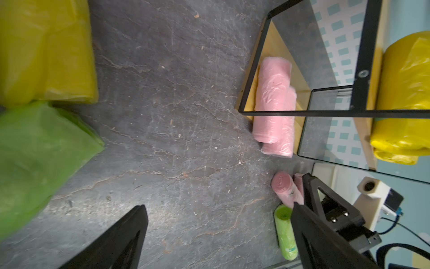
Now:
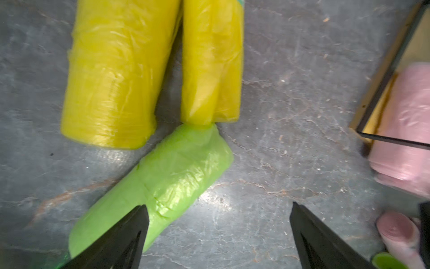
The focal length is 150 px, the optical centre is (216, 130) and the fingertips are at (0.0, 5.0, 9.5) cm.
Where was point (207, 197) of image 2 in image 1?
[86, 199]
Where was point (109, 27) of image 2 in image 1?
out of view
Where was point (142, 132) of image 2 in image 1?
out of view
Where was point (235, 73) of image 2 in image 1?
[73, 47]
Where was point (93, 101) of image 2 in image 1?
out of view
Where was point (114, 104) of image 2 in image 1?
out of view
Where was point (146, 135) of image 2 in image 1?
out of view
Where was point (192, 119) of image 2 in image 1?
[7, 98]
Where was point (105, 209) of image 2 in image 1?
out of view
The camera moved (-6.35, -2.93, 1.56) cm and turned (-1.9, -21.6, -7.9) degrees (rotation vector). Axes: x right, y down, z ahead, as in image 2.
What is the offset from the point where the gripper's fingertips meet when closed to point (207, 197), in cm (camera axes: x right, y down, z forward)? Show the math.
Match in image 1: (86, 199)
Lens distortion: small
Corrected for the turn = (86, 199) rotated by (1.9, 21.6, 7.9) degrees = (159, 169)
Shift in x = 159 - 207 = -48 px
Pixels from centre = 159 - 216 = -57 px
Depth = (focal length · move right - pixels from centre · move ahead) / shift = (150 · (-6.35) - (-57) · 1.56) / (-48) = (-952.5 - (-88.92)) / (-48) = -863.58 / (-48) = 18.0 cm
Right of the camera ≈ -1.1 cm
Down from the camera ≈ 7.5 cm
From the fingertips = (right, down, depth) - fingertips = (-1.1, 7.5, 18.0) - (0.0, 5.0, 9.5) = (-1.1, 2.5, 8.5) cm
Would closing now pinch that exact spot? no
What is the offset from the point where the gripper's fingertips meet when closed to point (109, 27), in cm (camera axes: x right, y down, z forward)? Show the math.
Match in image 1: out of view, so can't triangulate
Depth by eye ≈ 8.9 cm
Right of the camera ≈ -6.4 cm
Down from the camera ≈ -5.8 cm
From the fingertips = (right, down, depth) - fingertips = (-6.4, -5.8, 8.9) - (0.0, 5.0, 9.5) = (-6.4, -10.8, -0.6) cm
Would closing now pinch that exact spot? no
